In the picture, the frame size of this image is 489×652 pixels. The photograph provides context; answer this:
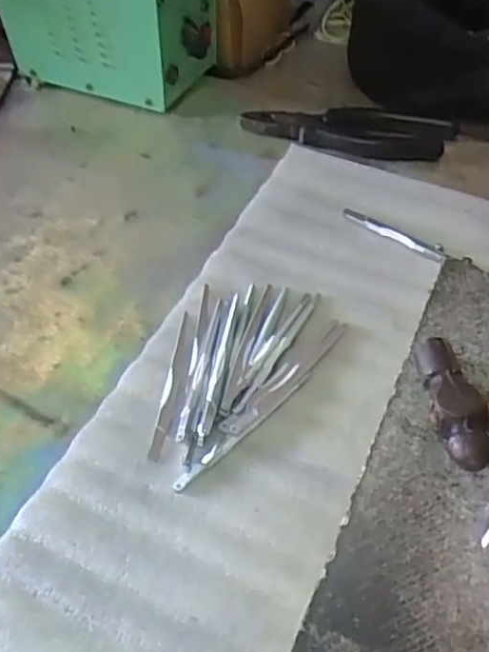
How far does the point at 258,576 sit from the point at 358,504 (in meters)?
0.07

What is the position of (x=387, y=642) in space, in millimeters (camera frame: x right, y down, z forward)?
(54, 119, 229)

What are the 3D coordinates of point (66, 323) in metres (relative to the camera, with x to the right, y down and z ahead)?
(-0.114, -0.001, 0.421)

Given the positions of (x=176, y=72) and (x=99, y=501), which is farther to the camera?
(x=176, y=72)

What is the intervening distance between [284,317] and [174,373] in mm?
78

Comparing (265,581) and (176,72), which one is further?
(176,72)

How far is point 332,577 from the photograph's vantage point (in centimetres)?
24.6

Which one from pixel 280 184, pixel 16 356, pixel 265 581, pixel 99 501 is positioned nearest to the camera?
pixel 265 581

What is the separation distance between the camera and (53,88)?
59.9 centimetres

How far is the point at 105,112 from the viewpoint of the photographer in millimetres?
567

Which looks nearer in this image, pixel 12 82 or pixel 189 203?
pixel 189 203

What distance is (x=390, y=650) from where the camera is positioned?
227 millimetres

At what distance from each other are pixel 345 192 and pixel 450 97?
0.473ft

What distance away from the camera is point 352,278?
41.7cm

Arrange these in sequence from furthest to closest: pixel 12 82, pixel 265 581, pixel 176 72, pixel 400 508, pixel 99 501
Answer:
pixel 12 82 > pixel 176 72 > pixel 99 501 > pixel 265 581 > pixel 400 508

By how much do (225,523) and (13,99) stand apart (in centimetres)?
45.2

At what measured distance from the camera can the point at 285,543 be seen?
30.9 centimetres

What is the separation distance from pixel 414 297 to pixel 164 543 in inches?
8.40

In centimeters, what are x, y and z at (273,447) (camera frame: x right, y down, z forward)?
(1.6, 6.7, 34.4)

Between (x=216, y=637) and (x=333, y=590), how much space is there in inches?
2.96

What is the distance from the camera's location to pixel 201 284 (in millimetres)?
425

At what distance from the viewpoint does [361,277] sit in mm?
418

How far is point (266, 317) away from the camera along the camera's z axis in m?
0.40
